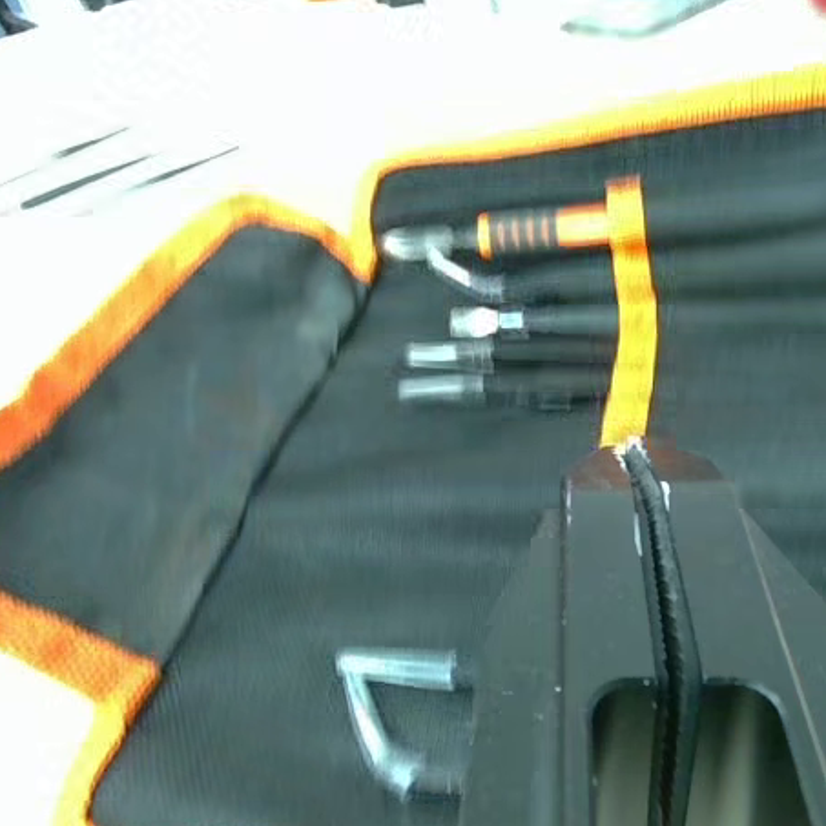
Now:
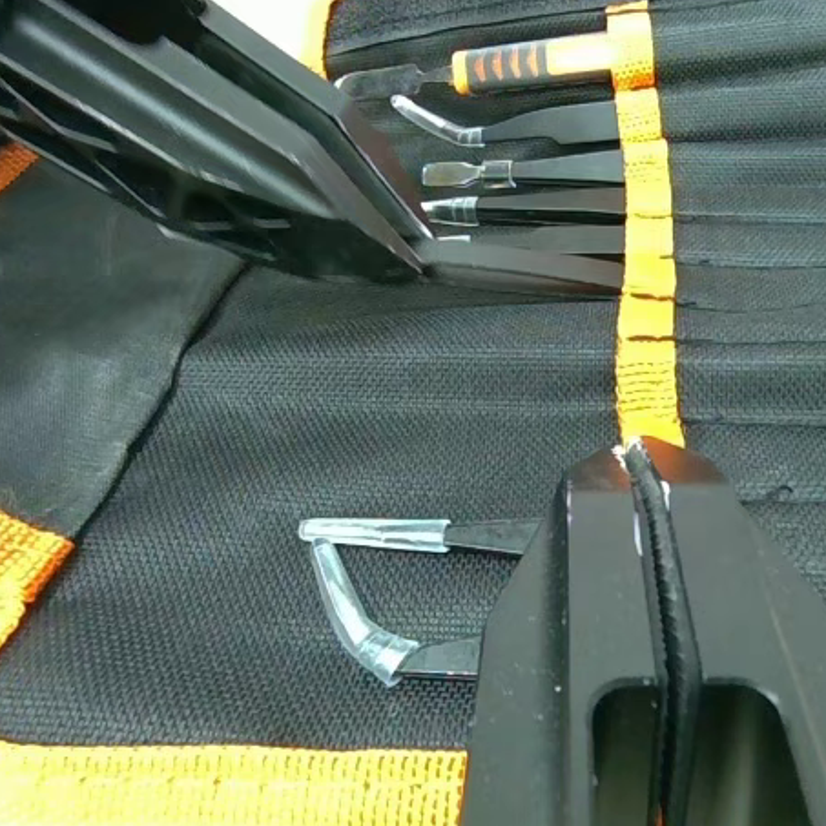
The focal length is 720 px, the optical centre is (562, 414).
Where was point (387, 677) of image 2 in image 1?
[402, 794]
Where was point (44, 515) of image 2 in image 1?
[141, 644]
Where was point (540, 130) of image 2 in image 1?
[549, 289]
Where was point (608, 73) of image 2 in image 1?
[607, 241]
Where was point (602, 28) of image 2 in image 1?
[602, 201]
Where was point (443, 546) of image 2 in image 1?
[451, 684]
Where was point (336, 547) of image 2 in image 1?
[366, 683]
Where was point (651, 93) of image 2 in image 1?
[643, 258]
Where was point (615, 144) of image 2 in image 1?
[612, 303]
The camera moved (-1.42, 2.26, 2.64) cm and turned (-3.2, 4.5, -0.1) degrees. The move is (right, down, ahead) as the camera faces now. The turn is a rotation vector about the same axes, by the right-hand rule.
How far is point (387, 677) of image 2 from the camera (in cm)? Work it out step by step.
Same point in image 1: (402, 794)
Lens distortion: small
With the camera's turn undone = (402, 794) rotated by (3.2, -4.5, 0.1) degrees = (346, 751)
Disparity in y = 751 − 677 = 74 px
Pixels from centre = 751 − 414 = 337 px
Depth = (focal length × move down − pixels from centre × move ahead) ÷ disparity = (720 × 2.26 − 337 × 2.64) ÷ 74 = (1627.2 − 889.68) ÷ 74 = 737.52 ÷ 74 = 10.0 cm
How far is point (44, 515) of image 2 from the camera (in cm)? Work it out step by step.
Same point in image 1: (141, 644)
Lens distortion: too large to triangulate
Depth ≈ 11.4 cm
